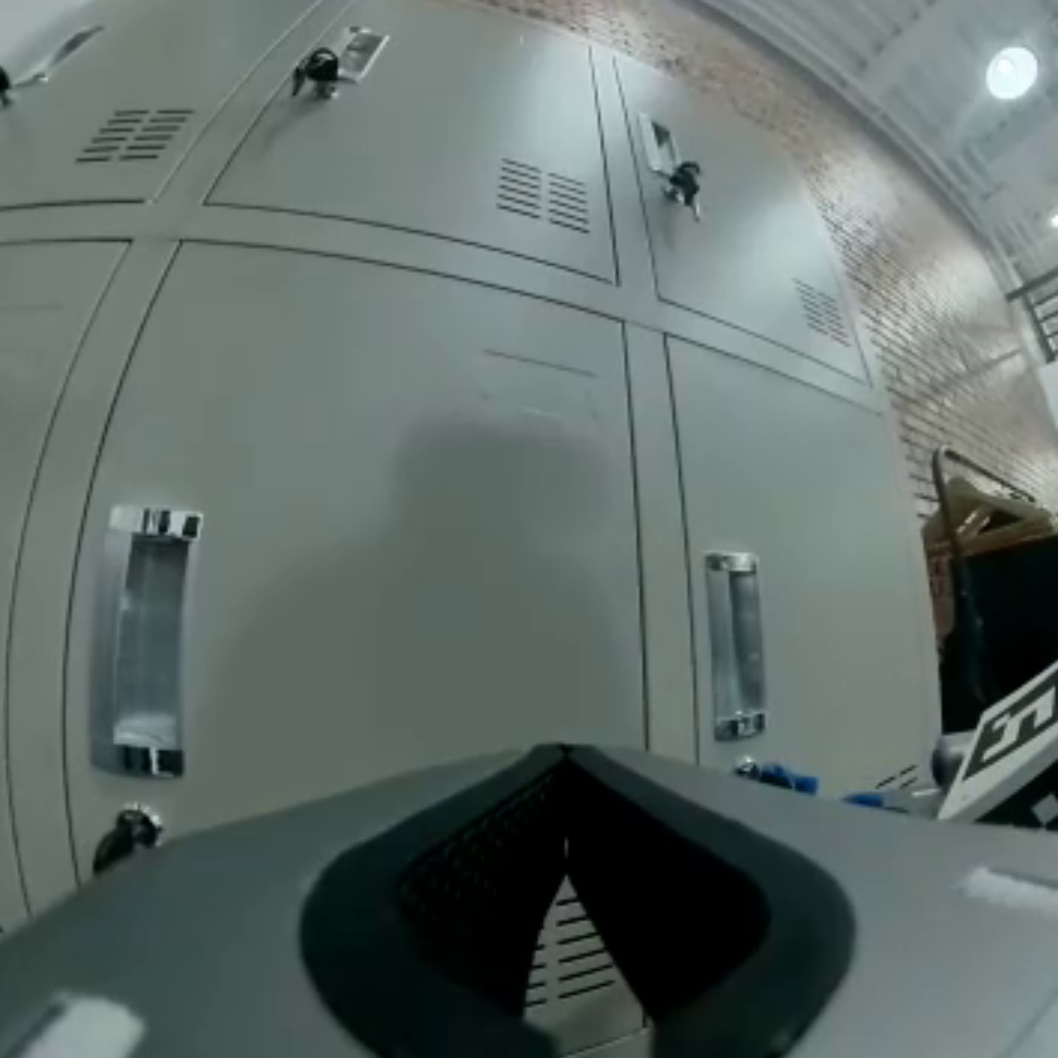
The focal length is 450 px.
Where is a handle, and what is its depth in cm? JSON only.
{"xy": [736, 647], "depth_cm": 24.7}
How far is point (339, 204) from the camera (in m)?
0.21
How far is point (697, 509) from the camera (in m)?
0.26
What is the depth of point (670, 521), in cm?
24.8
